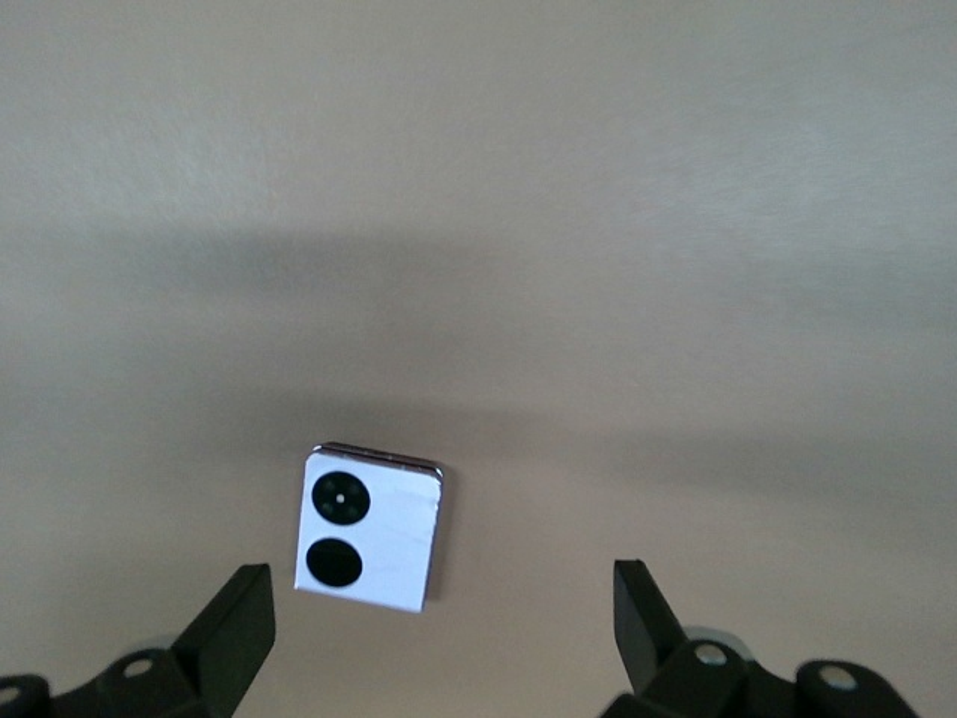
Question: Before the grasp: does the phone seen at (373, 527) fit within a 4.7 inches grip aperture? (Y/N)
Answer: Y.

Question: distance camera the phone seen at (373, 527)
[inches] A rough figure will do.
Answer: Its depth is about 12 inches.

